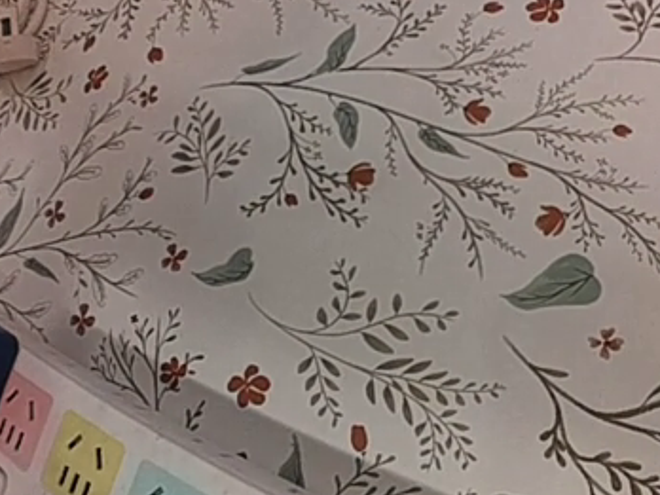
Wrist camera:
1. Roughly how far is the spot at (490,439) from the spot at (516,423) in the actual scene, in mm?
That's roughly 10 mm.
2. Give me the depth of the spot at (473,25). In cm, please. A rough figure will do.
It's about 27 cm away.
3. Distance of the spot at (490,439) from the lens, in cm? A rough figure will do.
I'd say 21 cm.
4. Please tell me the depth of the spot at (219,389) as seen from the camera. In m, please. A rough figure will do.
Roughly 0.25 m.
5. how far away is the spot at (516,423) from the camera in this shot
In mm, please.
Roughly 206 mm from the viewpoint.
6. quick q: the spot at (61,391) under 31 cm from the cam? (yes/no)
Yes
